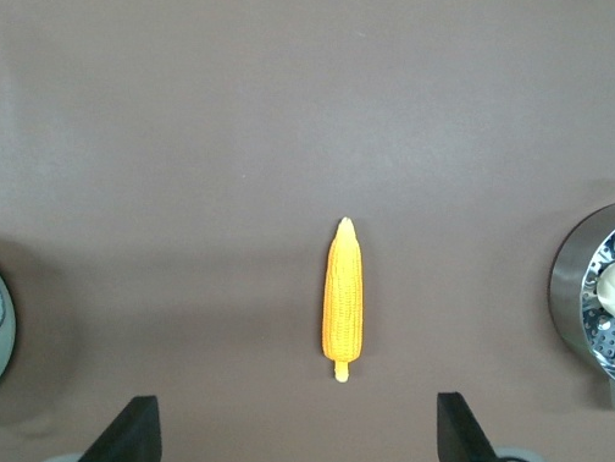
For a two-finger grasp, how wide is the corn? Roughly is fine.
About 0.05 meters.

